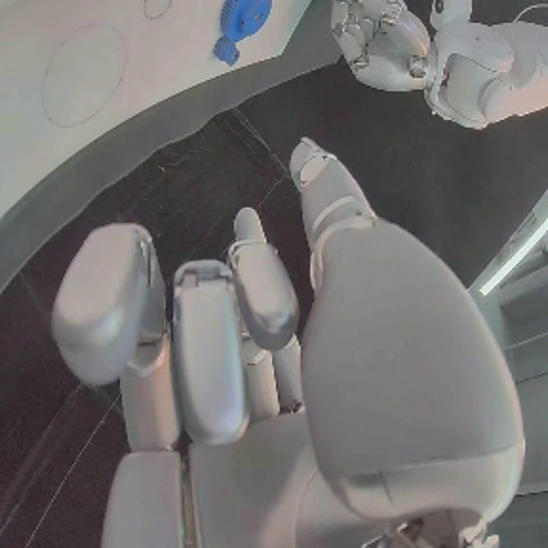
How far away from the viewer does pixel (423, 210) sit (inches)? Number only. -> 36.5
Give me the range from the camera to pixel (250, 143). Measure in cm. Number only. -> 82.3
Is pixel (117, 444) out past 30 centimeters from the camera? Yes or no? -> yes
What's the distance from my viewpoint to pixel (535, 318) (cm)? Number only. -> 161.2
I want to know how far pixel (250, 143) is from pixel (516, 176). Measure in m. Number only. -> 1.143
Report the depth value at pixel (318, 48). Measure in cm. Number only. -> 45.9
